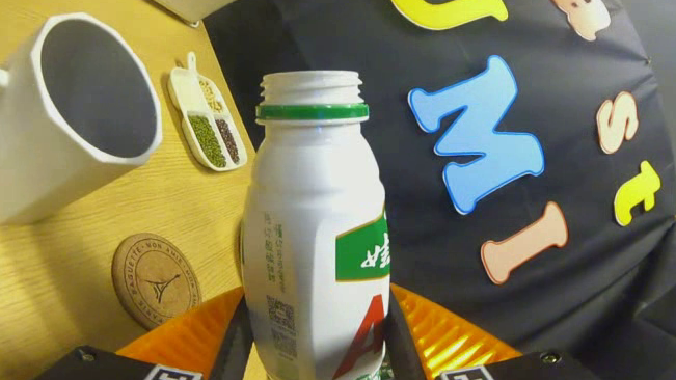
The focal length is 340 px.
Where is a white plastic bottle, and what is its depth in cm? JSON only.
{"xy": [313, 220], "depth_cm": 9.6}
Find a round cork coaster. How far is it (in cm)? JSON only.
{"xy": [156, 286], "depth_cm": 19.3}
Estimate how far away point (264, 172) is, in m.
0.104
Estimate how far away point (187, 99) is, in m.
0.392
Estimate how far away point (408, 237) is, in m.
0.800
